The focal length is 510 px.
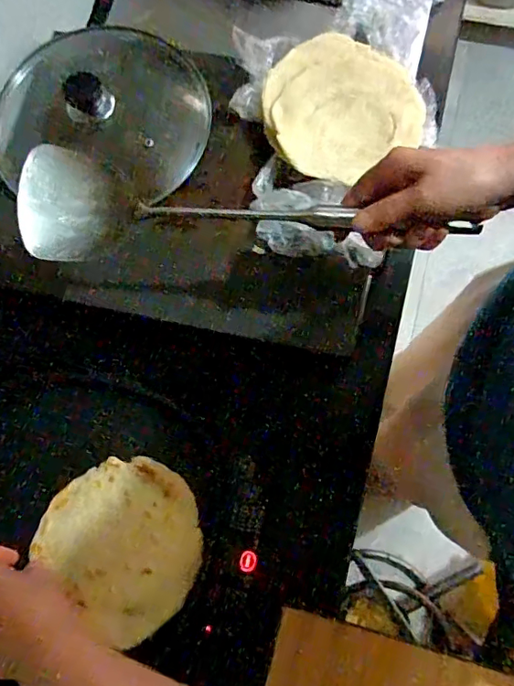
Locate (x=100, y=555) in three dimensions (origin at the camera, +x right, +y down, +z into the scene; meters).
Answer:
(-0.159, 0.215, 0.515)

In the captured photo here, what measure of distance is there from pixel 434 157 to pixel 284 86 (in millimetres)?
265

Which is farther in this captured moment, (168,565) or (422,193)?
(168,565)

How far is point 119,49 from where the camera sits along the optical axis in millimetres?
619

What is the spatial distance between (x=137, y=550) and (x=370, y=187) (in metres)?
0.41

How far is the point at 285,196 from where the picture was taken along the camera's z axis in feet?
1.81

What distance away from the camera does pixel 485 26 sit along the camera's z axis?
1.50 m

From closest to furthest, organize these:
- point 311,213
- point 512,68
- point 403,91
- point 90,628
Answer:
point 311,213
point 90,628
point 403,91
point 512,68

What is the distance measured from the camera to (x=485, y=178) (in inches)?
14.75

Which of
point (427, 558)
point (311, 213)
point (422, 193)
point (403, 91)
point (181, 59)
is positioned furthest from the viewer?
point (427, 558)

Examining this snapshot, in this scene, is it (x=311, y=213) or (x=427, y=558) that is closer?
(x=311, y=213)

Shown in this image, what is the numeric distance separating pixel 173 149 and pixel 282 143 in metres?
0.13

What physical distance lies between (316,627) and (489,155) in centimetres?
47.0

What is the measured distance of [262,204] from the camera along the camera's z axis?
1.834ft

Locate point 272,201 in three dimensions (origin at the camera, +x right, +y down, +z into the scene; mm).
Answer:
(17, -155, 556)

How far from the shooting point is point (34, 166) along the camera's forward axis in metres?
0.42

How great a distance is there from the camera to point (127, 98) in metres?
0.59

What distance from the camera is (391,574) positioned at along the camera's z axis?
1.21 meters

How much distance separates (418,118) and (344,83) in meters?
0.09

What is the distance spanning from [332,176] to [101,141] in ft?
0.87

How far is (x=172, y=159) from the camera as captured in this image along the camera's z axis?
59.3 cm

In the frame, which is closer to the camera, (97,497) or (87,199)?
(87,199)

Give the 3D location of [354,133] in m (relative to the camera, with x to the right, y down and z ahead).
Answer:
(0.107, -0.231, 0.559)
